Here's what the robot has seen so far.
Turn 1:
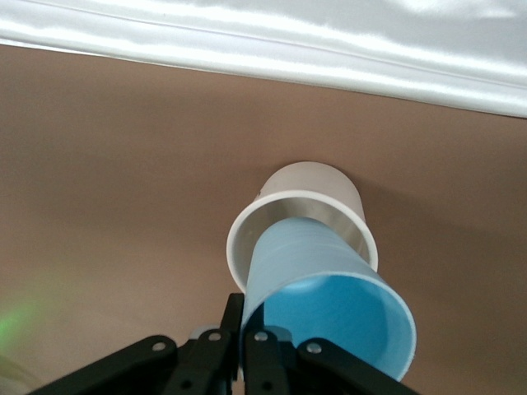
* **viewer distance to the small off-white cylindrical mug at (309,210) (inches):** 10.8
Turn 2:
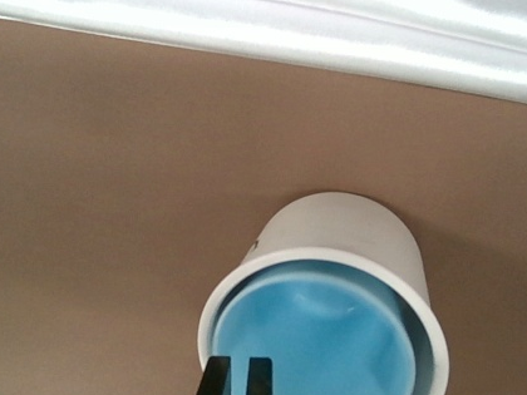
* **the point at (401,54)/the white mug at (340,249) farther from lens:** point at (401,54)
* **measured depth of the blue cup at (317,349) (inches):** 7.7
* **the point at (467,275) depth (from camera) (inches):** 9.4
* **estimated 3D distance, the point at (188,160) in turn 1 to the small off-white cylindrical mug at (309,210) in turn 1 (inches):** 4.5
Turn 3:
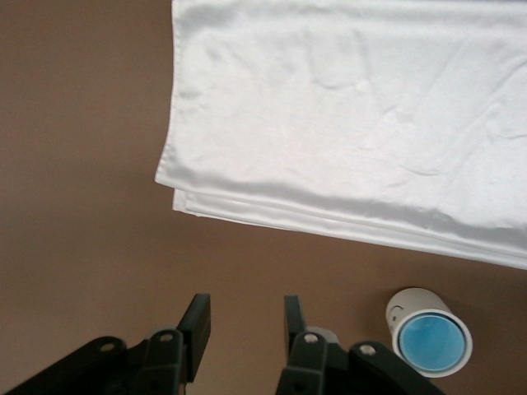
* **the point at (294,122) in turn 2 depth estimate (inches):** 9.3
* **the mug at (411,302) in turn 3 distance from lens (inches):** 17.4
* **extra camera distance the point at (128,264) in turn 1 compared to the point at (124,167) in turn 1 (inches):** 1.8
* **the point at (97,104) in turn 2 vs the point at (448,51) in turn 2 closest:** point at (448,51) in turn 2
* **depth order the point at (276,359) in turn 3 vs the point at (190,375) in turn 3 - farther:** point at (276,359) in turn 3
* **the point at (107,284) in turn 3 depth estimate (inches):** 23.8
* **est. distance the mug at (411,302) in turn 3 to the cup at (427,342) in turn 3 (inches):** 2.1
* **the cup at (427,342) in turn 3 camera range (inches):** 16.6
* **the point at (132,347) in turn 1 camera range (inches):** 4.3
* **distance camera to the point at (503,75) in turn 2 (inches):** 7.9
